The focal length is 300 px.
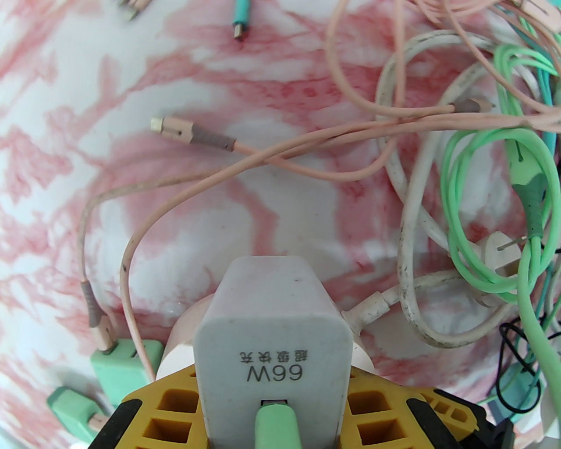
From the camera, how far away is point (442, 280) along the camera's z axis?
0.13 metres

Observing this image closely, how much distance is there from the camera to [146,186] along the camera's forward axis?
0.12 metres

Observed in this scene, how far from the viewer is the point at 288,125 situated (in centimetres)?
11.5

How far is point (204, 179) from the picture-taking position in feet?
0.40

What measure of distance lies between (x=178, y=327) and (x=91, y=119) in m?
0.11

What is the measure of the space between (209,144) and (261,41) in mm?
50

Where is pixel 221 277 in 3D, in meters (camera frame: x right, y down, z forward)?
(-0.023, 0.023, 0.131)

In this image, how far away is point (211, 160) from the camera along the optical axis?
11.9 cm

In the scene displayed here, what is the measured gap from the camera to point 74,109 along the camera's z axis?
0.370ft

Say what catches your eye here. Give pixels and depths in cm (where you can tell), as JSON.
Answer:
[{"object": "white plug", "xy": [272, 315], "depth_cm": 4.8}, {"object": "pink cable", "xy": [307, 140]}, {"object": "grubby white cord", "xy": [408, 219]}, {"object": "round pale-pink socket", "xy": [182, 338]}, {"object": "green cable", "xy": [274, 422]}]

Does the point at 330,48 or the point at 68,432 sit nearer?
the point at 330,48

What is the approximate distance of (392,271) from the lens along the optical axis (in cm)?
13.0

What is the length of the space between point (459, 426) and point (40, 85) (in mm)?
271

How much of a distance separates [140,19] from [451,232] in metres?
0.17

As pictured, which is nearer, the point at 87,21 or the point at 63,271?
the point at 87,21

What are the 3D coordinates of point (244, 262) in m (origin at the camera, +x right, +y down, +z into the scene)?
(-0.009, 0.012, 0.097)

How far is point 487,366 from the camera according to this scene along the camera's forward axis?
148mm

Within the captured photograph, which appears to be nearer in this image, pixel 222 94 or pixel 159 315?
pixel 222 94
